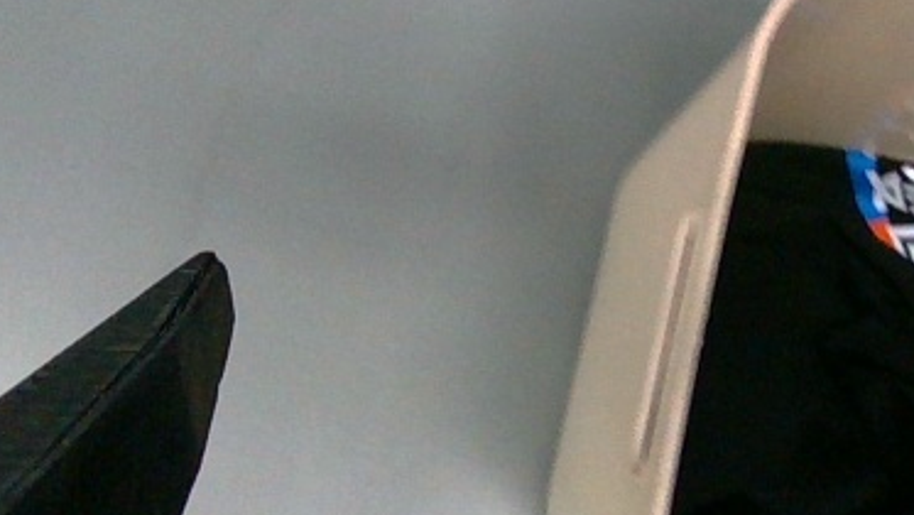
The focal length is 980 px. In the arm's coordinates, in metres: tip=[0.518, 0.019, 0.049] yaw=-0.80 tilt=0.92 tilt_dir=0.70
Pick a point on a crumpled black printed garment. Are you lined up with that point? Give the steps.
Crumpled black printed garment: at (827, 445)
Where the gripper would land if it went straight down: (461, 464)
Gap right in the image ≈ 0.153 m
Gap up in the image ≈ 0.009 m
Image right, in the arm's axes = (cos(yaw), sin(yaw)) = (cos(-0.80), sin(-0.80)) = (0.697, -0.717)
Image up, in the arm's axes = (-sin(yaw), cos(yaw)) = (0.717, 0.697)
Move = gap right × image right + gap up × image up = 0.153 × (0.697, -0.717) + 0.009 × (0.717, 0.697) = (0.113, -0.103) m
Target = tip + move = (0.518, 0.019) + (0.113, -0.103) = (0.631, -0.084) m
Length of the move = √(0.113² + (-0.103)²) = 0.153 m
Lined up (within 0.02 m)? 0.153 ≥ 0.02, so no
